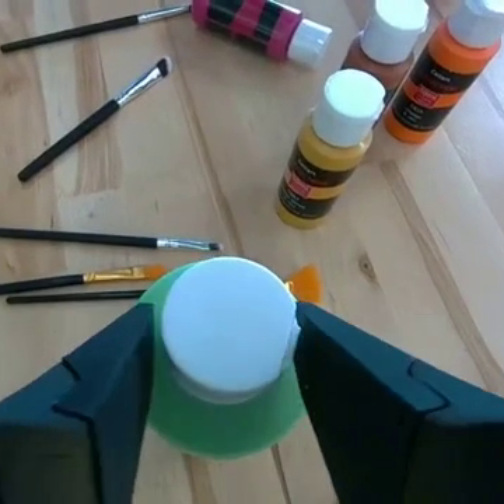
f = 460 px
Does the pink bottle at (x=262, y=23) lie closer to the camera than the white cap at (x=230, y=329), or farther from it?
farther

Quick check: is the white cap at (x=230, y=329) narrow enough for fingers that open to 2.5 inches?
Yes.

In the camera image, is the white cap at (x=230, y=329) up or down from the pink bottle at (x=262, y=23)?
down

